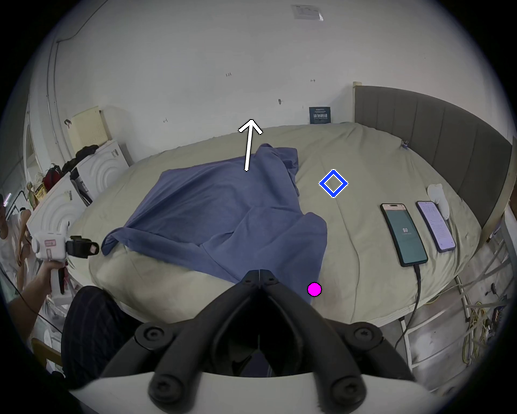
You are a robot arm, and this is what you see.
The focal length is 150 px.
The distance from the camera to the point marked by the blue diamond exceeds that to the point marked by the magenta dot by 189 mm.
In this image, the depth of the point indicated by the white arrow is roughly 1089 mm.
